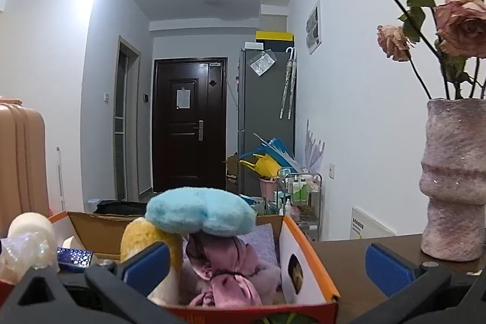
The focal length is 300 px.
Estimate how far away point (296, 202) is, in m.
1.938
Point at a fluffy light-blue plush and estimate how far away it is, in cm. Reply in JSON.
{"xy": [183, 210], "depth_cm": 22.6}
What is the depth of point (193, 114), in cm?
450.3
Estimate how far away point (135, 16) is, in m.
3.383
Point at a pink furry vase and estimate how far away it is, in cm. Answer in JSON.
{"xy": [460, 164], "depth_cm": 35.8}
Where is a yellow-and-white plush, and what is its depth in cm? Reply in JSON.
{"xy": [141, 233], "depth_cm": 24.0}
